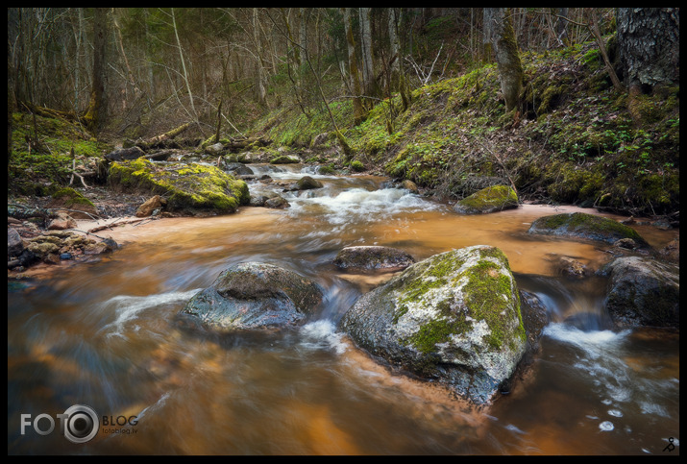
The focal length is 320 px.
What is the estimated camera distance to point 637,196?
5.21 meters

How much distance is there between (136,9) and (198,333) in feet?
118

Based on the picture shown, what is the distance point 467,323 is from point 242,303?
6.63ft

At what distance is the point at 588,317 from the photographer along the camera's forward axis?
3039 millimetres

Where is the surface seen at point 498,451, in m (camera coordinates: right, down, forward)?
(0.85, 1.21, 1.78)

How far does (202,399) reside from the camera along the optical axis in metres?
2.21

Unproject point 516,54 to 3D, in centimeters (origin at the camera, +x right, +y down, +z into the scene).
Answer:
(417, -428, 780)

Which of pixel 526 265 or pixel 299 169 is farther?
pixel 299 169

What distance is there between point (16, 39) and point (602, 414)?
11.8m

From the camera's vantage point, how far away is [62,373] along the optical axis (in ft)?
8.00

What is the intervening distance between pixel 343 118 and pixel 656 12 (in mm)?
13931

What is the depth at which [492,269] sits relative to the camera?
2701 mm

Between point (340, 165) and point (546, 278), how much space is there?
34.5ft

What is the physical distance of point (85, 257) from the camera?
451cm

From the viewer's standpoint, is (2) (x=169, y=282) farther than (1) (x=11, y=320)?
Yes

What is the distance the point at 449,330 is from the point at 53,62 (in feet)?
94.1

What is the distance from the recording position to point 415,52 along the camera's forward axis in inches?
753

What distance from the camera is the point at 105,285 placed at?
3.86m

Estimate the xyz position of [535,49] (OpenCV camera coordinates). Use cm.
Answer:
(668, -634, 1124)

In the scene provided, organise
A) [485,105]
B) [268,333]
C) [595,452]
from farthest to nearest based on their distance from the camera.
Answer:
[485,105] > [268,333] > [595,452]

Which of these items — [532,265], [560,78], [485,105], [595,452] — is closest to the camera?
[595,452]

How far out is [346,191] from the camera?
9.16 metres

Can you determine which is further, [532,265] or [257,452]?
[532,265]
